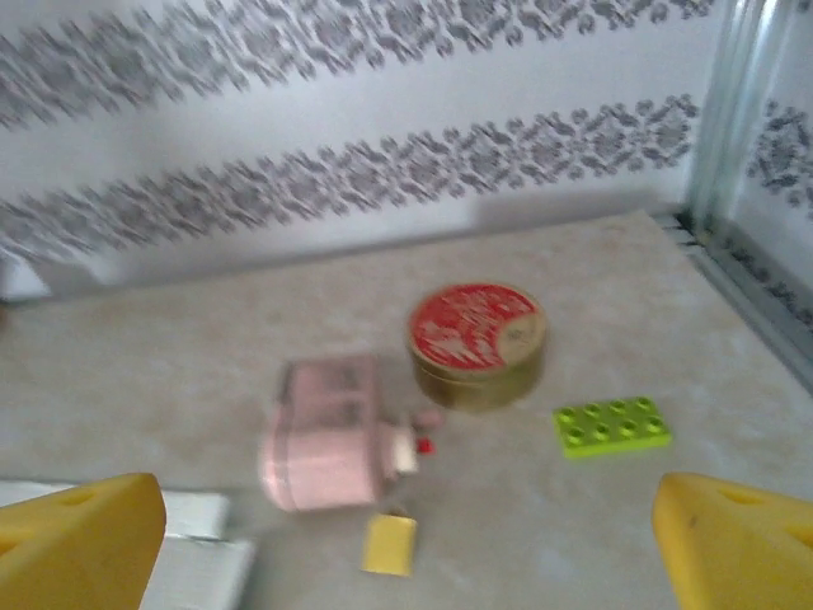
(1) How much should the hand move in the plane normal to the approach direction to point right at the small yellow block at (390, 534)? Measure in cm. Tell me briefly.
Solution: The gripper should go 0.9 cm left and 15.7 cm down.
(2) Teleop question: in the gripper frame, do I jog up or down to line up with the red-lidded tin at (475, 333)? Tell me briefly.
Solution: Move the gripper down.
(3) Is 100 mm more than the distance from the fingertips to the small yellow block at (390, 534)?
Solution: No
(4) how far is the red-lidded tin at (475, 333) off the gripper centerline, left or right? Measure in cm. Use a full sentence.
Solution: The TCP must translate sideways to align with the red-lidded tin at (475, 333), by 4.8 cm right.
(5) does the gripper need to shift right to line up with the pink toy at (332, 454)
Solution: No
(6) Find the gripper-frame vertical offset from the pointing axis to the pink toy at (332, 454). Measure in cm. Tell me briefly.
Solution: Go 11.3 cm down.
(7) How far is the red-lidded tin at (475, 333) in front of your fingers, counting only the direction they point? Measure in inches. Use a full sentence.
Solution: The along-axis distance from the fingertips to the red-lidded tin at (475, 333) works out to 9.2 in.
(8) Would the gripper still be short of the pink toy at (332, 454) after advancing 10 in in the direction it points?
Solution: No
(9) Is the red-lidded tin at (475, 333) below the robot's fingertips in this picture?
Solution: No.
